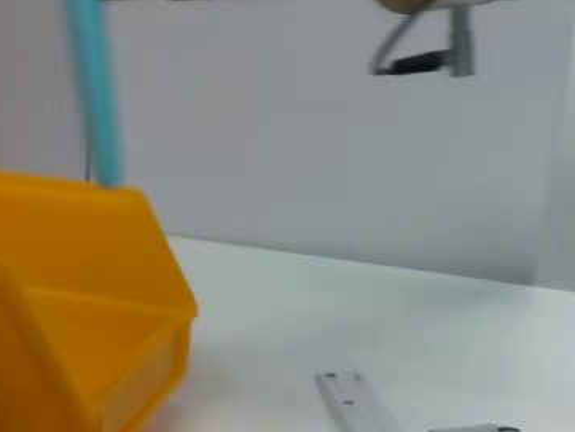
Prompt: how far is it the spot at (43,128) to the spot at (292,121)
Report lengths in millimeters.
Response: 204 millimeters.

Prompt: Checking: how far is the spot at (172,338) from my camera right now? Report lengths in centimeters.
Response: 48.5 centimeters.

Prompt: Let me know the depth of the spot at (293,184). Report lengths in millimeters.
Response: 832 millimeters.

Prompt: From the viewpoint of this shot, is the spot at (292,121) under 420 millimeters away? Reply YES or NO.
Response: NO.

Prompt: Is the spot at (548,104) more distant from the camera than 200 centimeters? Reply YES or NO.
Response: NO.

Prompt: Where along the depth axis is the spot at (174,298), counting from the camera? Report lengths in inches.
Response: 19.9 inches.

